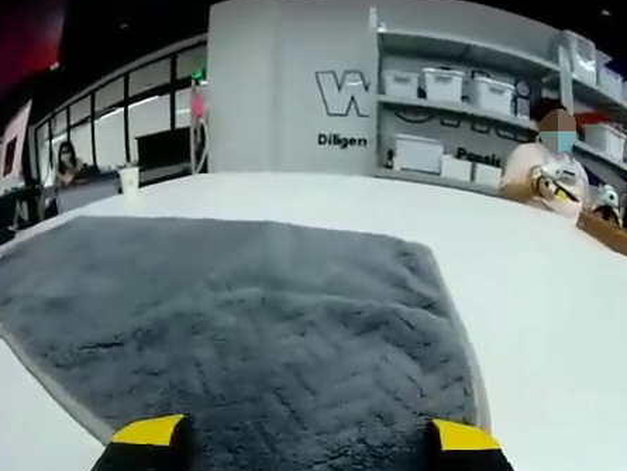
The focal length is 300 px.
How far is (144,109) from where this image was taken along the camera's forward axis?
366.7 centimetres

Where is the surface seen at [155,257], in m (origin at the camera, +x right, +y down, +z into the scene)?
(-0.170, 0.019, 0.291)

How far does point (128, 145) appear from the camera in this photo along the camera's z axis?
390.3 cm

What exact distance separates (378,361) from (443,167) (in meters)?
2.266

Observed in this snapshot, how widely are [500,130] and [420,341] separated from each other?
287.7 cm

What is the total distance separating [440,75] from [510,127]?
102.8cm

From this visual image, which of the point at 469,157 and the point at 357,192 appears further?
the point at 469,157

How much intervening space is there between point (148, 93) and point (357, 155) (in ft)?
10.613

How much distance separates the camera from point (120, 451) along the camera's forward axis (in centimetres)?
6.1

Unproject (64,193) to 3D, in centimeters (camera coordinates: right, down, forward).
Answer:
(-242.6, -54.7, 217.7)

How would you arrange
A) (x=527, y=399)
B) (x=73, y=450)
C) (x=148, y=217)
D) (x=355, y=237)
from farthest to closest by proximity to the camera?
(x=148, y=217), (x=355, y=237), (x=527, y=399), (x=73, y=450)

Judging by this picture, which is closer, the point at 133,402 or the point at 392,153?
the point at 133,402

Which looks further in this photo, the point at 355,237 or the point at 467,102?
the point at 467,102

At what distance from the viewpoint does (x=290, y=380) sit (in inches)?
5.34

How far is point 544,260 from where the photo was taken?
0.356 meters

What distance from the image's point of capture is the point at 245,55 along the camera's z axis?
2.538 metres

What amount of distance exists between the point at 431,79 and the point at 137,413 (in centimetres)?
228.4

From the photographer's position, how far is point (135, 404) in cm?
11.1

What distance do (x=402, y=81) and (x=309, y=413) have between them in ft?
7.878

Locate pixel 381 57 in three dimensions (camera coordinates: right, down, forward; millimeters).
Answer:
(624, -1660, 2340)

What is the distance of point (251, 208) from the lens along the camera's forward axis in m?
0.556

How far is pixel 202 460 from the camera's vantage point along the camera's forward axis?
0.288ft

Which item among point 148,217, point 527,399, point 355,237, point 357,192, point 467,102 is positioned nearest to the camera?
point 527,399
